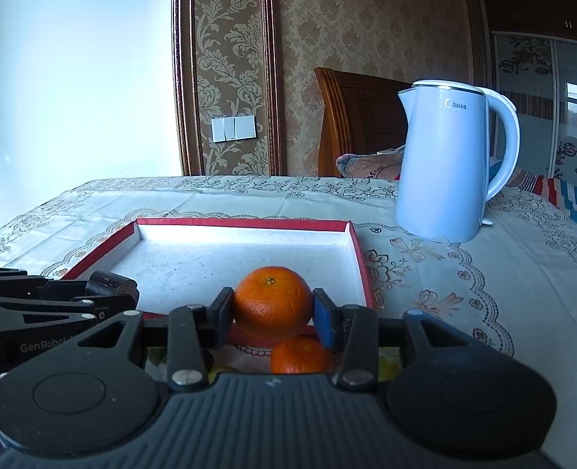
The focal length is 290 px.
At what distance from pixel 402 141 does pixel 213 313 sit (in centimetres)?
161.9

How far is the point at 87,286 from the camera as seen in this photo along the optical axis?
7.02 inches

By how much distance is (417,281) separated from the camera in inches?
12.04

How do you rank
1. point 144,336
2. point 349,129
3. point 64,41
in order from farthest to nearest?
point 349,129
point 64,41
point 144,336

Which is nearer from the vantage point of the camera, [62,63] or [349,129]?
[62,63]

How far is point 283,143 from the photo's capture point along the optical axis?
3.980ft

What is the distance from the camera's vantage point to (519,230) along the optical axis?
0.41 metres

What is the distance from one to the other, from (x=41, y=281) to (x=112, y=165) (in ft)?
3.07

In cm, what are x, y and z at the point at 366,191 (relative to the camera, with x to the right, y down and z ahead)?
(16.5, -8.9, 59.6)

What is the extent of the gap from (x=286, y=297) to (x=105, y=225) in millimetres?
482

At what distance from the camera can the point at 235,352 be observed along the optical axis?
22.7cm

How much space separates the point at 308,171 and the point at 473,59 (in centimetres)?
218.6

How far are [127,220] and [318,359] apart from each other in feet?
1.48

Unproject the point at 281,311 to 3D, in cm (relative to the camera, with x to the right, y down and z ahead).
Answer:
(-0.3, 3.4, 12.4)

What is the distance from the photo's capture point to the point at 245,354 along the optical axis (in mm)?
224

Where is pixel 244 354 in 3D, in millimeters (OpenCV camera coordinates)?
(-35, 100, 225)

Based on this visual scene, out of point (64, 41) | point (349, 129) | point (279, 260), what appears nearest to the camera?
point (279, 260)

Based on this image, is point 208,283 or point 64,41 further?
point 64,41

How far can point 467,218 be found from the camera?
1.241 ft

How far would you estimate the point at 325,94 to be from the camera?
117.6cm

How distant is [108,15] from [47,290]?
3.572 feet

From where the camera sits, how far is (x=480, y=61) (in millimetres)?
2011

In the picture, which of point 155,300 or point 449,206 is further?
point 449,206
